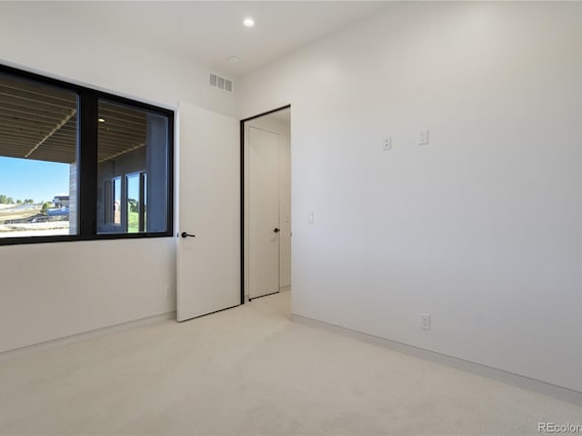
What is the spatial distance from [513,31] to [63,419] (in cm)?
362

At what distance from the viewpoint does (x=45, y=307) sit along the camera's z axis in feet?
8.24

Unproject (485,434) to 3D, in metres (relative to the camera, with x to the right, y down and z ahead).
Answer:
(0.99, 1.11, 1.64)

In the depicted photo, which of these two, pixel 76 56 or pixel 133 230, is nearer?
pixel 76 56

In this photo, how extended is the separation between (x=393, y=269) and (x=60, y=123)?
10.8 feet

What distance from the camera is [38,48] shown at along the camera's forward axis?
246 centimetres

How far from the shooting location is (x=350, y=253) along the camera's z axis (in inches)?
116

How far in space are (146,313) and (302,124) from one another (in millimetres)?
2609

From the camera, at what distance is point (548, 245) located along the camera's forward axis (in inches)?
80.0

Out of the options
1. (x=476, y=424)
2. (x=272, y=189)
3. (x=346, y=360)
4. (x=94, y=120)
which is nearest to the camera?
(x=476, y=424)

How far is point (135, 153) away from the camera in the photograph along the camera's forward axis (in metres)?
3.43

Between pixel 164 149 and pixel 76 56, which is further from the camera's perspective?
pixel 164 149

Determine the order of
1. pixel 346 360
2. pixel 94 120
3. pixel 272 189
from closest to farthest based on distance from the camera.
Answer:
pixel 346 360
pixel 94 120
pixel 272 189

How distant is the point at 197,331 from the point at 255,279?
1.38 m

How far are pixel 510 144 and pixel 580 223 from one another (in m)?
0.62

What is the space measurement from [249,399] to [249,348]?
759 mm

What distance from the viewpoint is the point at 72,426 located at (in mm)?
1584

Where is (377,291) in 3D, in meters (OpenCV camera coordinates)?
(0.76, 0.65, 2.78)

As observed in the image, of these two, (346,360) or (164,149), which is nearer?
(346,360)

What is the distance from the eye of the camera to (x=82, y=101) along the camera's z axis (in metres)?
2.81

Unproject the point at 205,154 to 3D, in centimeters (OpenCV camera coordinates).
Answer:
(-100, -74, 355)

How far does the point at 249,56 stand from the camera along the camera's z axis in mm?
3475

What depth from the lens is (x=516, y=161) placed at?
2.12m
